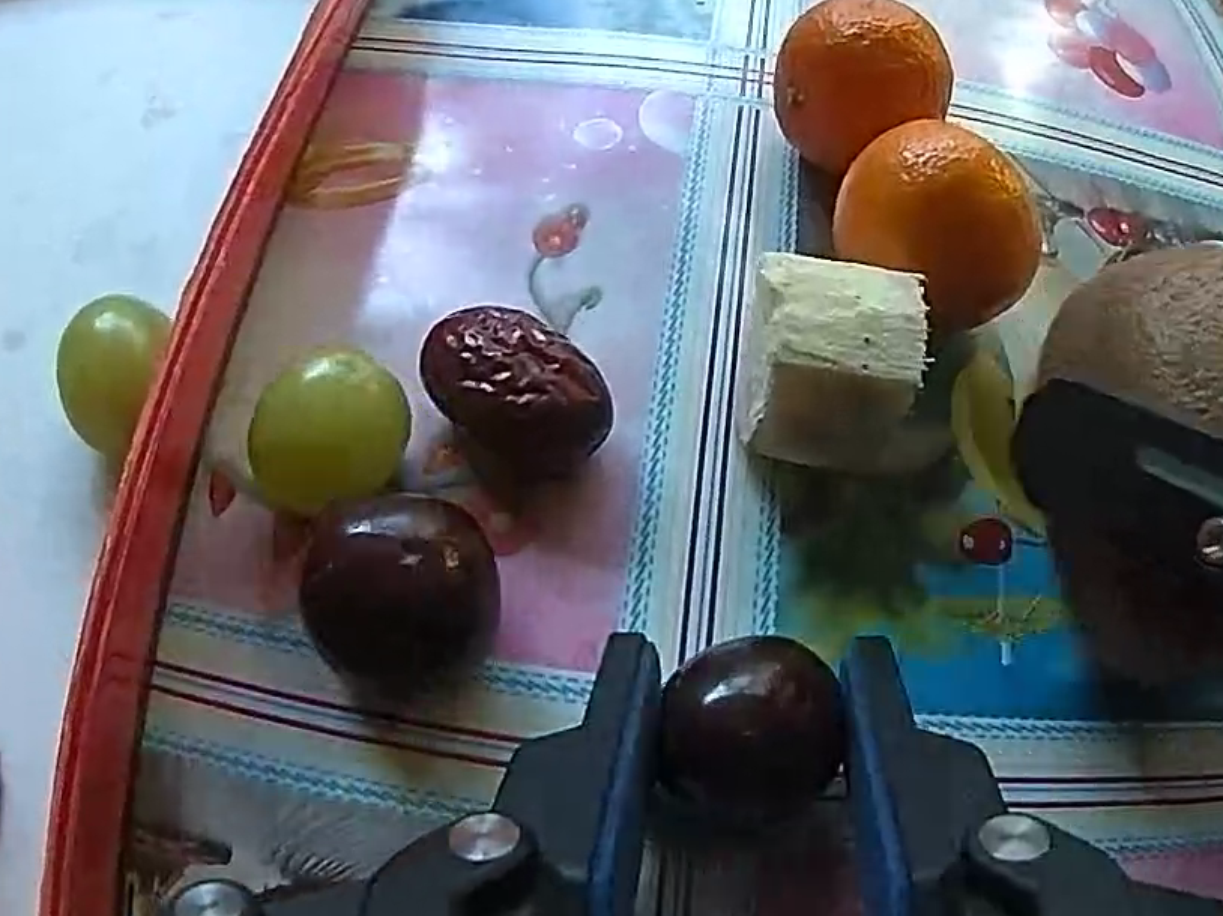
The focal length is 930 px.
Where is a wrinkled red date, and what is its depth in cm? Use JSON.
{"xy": [516, 389], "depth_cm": 12.6}
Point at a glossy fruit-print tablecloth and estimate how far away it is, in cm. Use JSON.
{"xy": [520, 191], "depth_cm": 16.8}
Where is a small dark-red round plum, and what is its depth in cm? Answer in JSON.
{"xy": [753, 727], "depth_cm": 10.3}
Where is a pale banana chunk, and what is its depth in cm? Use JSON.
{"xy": [836, 359], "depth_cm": 12.4}
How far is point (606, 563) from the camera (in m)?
0.133
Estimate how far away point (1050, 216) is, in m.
0.186
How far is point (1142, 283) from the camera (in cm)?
12.0
